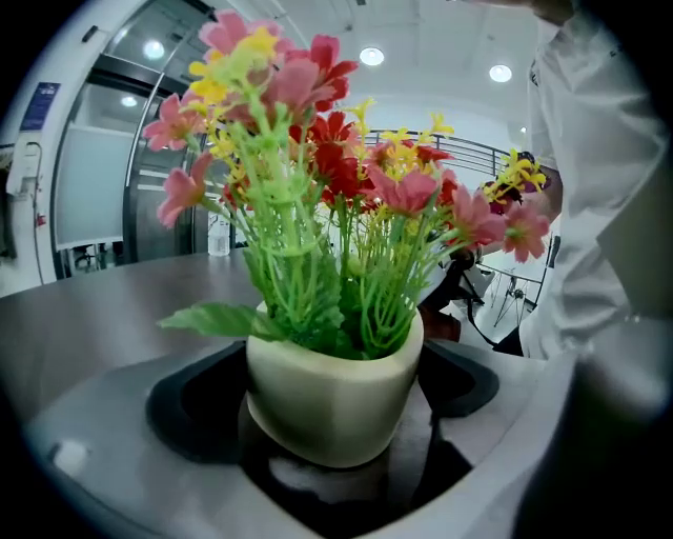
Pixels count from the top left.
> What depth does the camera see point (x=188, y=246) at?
178.9 cm
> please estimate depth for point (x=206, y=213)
195.0 cm
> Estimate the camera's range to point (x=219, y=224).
44.3 cm
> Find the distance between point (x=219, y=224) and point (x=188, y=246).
220.6 cm
